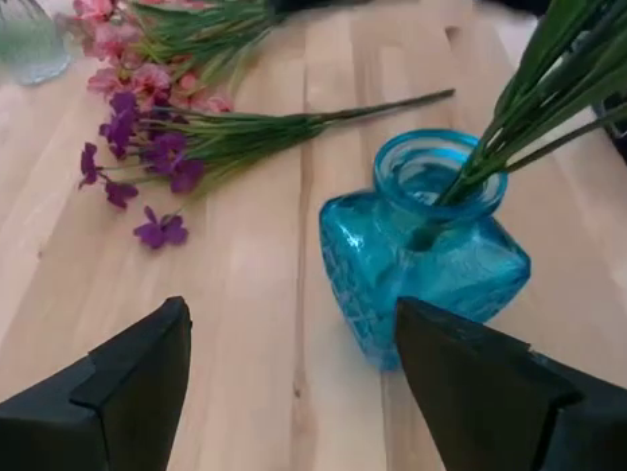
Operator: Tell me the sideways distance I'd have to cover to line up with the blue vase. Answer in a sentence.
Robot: For the fingers to line up with the blue vase, the hand should shift 50mm right.
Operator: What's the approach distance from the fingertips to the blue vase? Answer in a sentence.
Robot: Along the gripper's pointing direction, the blue vase lies ahead of the fingertips by 61mm.
